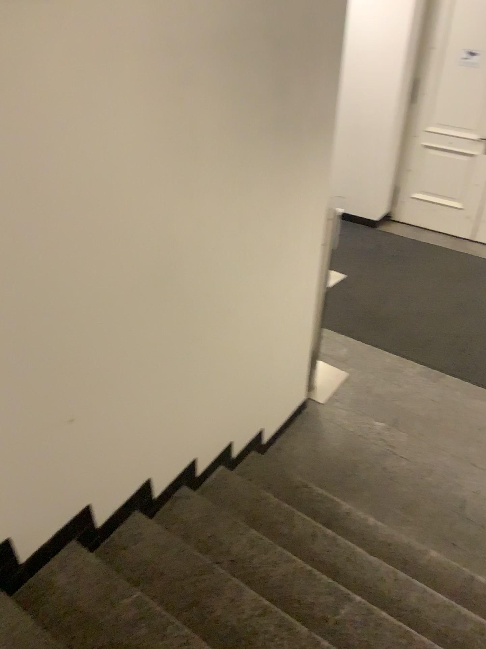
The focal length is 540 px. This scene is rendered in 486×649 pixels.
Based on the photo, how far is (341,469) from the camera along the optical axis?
3205mm

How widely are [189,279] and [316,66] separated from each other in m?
1.02

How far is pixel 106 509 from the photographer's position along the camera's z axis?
209 centimetres

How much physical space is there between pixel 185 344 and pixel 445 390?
237 centimetres

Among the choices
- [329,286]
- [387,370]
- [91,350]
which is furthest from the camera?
[329,286]

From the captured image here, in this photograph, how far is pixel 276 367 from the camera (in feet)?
9.92

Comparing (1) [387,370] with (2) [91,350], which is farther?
(1) [387,370]

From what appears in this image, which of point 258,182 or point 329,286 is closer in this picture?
point 258,182

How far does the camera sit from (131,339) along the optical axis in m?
1.86

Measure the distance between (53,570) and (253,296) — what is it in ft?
4.45

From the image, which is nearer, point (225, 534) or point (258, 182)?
point (258, 182)

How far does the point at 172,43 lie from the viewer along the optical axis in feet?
5.24

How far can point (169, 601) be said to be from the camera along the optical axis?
191 cm

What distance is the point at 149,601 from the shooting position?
1.83m

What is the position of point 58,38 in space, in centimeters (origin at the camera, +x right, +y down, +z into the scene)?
(-43, -66, 126)

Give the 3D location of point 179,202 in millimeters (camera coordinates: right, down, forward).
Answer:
(-210, -387, 1813)

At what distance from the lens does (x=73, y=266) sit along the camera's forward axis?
153 centimetres

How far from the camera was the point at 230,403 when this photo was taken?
8.91 feet

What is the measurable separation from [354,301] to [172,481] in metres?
2.84

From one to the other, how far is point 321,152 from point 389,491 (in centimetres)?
193

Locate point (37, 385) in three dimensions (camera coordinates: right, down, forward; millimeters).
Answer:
(-601, 200, 1581)

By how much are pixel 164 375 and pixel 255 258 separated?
2.19ft

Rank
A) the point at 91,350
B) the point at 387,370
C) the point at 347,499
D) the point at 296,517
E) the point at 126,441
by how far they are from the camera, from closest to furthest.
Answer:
the point at 91,350
the point at 126,441
the point at 296,517
the point at 347,499
the point at 387,370
